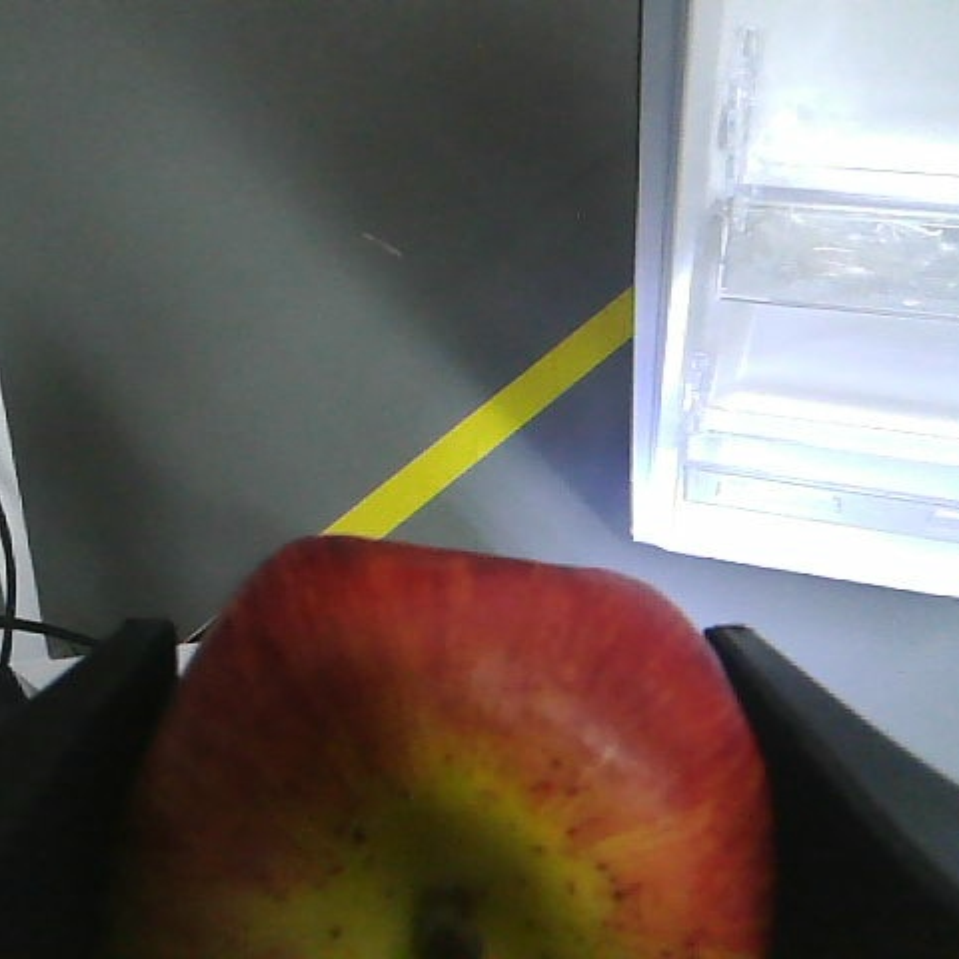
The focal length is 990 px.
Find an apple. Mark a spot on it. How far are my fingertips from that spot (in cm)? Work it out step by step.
Where the fingertips would meet: at (443, 693), depth ≈ 12.0 cm
Apple: at (426, 754), depth ≈ 8.7 cm
Ahead = object depth − fingertip depth = 8.7 − 12.0 = -3.3 cm
Right of the fingertips ≈ -0.2 cm
Down from the fingertips ≈ -0.3 cm
Distance = √(ahead² + right² + down²) = √((-3.3)² + (-0.2)² + (-0.3)²) = 3.3 cm
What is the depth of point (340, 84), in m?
1.487
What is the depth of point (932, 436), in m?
0.664
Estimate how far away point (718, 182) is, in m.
0.421
